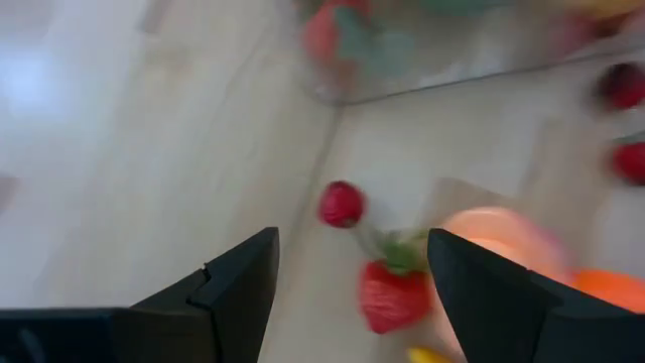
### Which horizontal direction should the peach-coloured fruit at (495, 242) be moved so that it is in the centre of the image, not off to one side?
left

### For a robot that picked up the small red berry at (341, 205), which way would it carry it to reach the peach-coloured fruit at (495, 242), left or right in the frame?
right

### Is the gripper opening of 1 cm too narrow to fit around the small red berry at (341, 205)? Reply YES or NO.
YES

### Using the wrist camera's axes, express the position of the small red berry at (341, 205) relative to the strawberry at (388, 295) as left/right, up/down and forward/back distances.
left by 2.0 cm / up by 3.8 cm / forward by 0.6 cm

